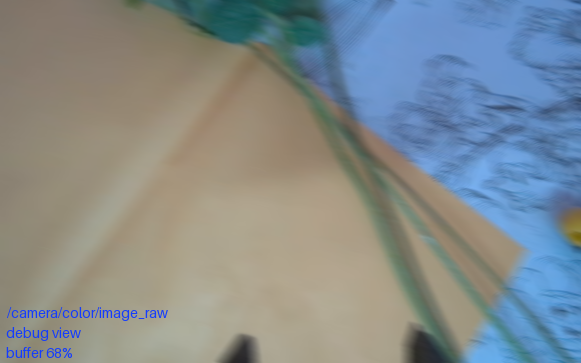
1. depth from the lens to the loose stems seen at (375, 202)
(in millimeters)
229 millimetres
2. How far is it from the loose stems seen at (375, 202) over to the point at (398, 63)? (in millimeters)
114 millimetres
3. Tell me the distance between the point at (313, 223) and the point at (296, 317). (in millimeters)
67 millimetres
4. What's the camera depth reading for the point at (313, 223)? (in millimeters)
233 millimetres
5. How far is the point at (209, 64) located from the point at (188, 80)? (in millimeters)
21 millimetres
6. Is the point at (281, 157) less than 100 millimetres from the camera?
No
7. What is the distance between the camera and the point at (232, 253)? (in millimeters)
237 millimetres
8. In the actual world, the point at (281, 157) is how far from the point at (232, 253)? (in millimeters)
80 millimetres
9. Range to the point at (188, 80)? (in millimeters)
259 millimetres
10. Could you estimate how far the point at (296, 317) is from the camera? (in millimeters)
225 millimetres
